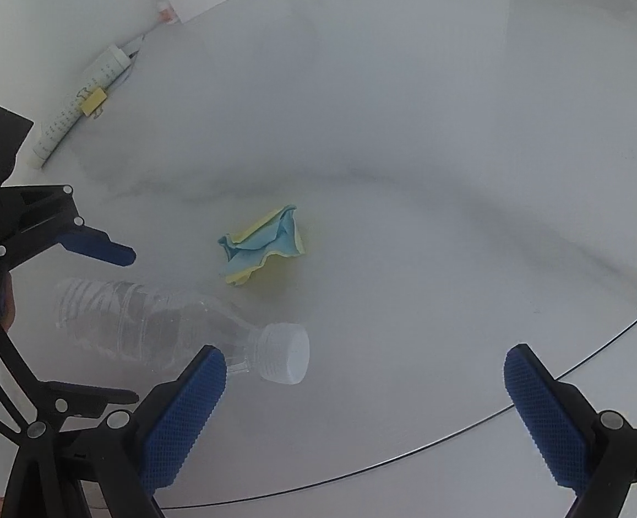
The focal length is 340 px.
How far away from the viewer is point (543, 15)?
0.821 feet

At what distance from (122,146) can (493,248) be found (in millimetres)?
410

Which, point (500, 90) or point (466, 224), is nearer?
point (466, 224)

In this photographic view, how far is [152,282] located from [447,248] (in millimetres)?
224

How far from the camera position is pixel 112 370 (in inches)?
9.40

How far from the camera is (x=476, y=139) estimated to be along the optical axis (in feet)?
0.706

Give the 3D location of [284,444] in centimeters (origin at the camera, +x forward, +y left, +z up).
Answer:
(18.1, 2.3, -11.0)

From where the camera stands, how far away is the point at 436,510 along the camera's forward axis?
14.2 centimetres

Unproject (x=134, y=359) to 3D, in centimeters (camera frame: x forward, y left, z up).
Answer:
(23.5, 14.9, -7.9)

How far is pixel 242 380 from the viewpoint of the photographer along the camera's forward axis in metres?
0.204

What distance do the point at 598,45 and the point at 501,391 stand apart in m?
0.368

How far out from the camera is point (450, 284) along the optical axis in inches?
7.33

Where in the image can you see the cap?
(286, 352)

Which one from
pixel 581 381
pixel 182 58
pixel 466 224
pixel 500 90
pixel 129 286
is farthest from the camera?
pixel 182 58

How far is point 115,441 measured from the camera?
0.200 ft

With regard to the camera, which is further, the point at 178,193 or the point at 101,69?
the point at 101,69

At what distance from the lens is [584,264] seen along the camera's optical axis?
16.2cm

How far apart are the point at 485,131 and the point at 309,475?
0.260m
